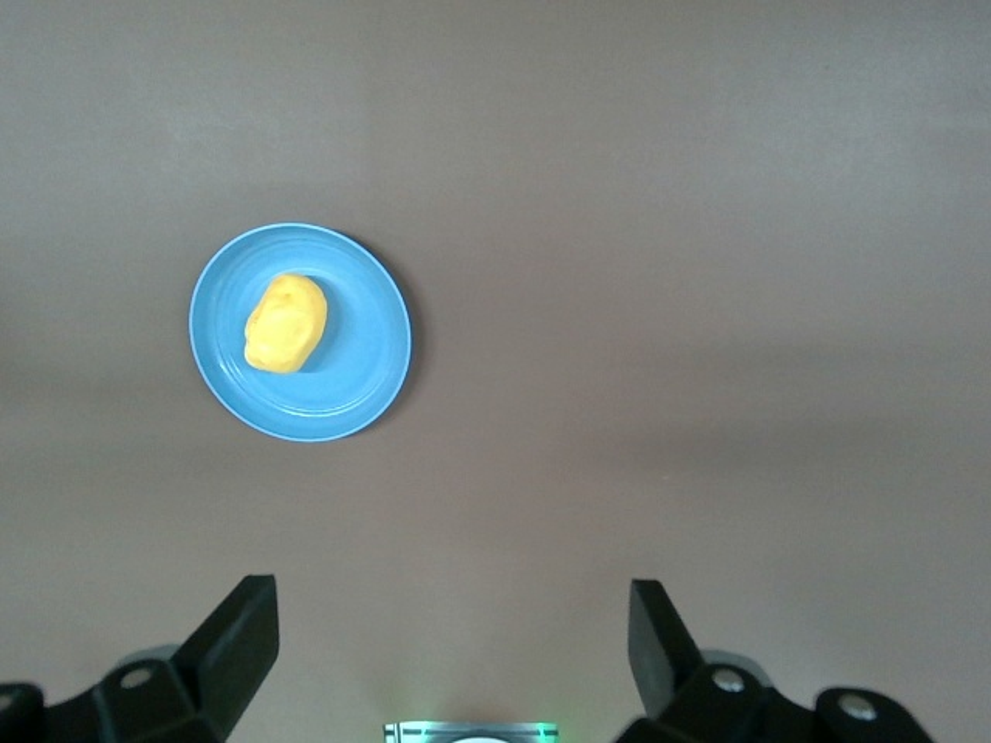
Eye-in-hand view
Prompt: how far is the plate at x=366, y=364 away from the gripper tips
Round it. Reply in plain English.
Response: Measured at the fingertips, my distance to the plate at x=366, y=364 is 41 cm.

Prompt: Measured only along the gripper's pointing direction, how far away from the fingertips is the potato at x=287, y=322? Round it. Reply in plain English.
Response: Moving straight along its axis, the tool tip reaches the level of the potato at x=287, y=322 after 35 cm.

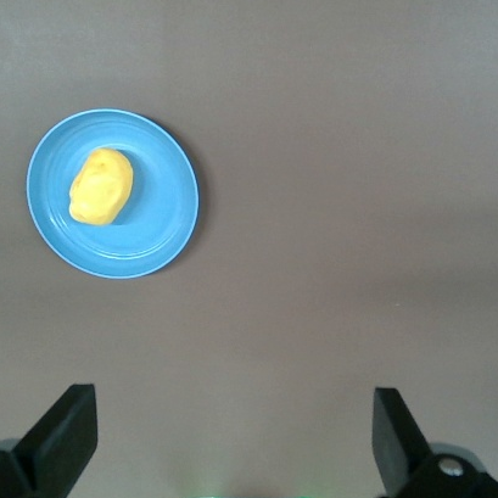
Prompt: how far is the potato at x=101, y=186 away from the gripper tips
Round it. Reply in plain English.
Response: Measured at the fingertips, my distance to the potato at x=101, y=186 is 40 cm.

